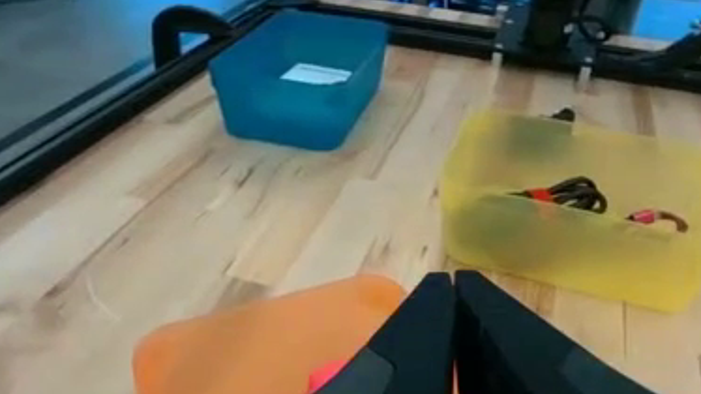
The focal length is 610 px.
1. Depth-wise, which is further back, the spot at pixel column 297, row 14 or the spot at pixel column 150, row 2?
The spot at pixel column 150, row 2, it's more distant.
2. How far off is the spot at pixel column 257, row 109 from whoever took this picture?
About 54.6 centimetres.
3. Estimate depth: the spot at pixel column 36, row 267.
The camera is 41.5 centimetres from the spot at pixel column 36, row 267.
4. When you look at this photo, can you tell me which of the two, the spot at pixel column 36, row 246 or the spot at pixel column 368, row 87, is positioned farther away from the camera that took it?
The spot at pixel column 368, row 87 is farther.
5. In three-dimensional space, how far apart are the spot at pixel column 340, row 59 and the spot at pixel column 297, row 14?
Around 6.8 centimetres.
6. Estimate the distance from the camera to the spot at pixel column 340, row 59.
It's 68.1 centimetres away.
